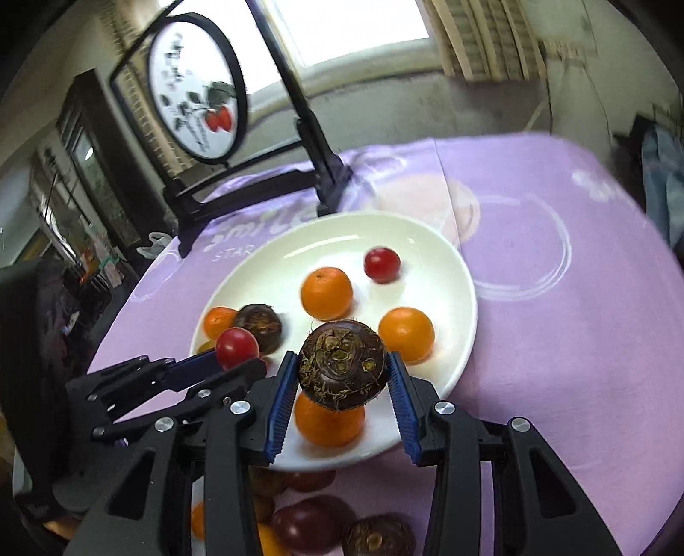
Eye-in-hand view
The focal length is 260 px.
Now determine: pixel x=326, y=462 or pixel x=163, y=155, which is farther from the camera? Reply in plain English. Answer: That's pixel x=163, y=155.
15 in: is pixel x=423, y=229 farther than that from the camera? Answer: no
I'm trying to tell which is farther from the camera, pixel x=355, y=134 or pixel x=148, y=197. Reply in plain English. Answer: Pixel x=148, y=197.
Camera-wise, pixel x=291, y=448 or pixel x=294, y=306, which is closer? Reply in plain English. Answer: Pixel x=291, y=448 is closer to the camera.
